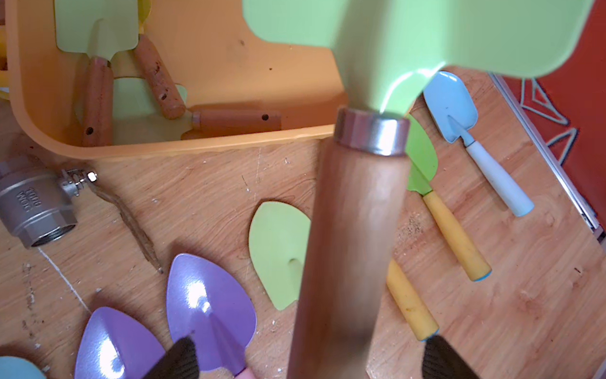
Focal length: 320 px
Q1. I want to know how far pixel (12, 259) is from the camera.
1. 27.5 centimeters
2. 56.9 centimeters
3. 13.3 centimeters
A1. 1

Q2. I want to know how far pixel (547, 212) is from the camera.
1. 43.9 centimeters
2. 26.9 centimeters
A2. 1

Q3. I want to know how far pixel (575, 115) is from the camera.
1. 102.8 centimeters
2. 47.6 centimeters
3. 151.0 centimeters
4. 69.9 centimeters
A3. 2

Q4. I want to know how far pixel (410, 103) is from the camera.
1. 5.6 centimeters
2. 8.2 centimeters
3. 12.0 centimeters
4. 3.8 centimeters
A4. 2

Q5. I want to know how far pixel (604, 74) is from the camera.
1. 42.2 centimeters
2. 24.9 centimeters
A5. 1

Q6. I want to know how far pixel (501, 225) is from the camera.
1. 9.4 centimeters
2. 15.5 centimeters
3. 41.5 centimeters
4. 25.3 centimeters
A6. 3

